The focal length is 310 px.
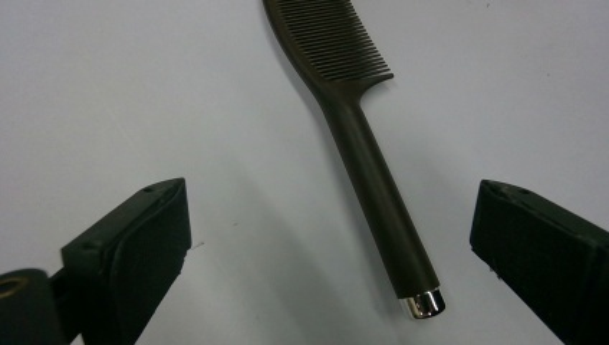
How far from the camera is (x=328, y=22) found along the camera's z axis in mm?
177

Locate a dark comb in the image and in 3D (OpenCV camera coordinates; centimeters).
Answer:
(356, 130), at (2.5, -2.0, 15.0)

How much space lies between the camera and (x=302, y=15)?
0.579 feet

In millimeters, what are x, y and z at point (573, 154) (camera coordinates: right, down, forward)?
(147, -9, 169)

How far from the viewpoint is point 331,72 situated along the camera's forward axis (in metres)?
0.164

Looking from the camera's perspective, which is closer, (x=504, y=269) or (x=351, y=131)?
(x=504, y=269)

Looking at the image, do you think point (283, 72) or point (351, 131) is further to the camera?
point (283, 72)

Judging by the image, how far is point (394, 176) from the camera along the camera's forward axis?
16.0 centimetres

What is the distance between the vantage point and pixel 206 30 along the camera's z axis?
17.8 centimetres

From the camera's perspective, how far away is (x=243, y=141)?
0.160 metres

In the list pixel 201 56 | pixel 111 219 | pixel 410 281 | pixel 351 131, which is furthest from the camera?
pixel 201 56

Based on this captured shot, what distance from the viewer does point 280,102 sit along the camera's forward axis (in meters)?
0.168

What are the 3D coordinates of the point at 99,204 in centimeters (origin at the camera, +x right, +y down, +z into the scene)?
(-9.7, 1.6, 14.7)

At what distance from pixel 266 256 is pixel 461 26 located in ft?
0.580

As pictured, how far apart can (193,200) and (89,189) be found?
5.0 centimetres

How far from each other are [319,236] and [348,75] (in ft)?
0.279

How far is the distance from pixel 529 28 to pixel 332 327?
0.210 metres

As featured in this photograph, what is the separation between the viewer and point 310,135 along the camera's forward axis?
0.163 metres
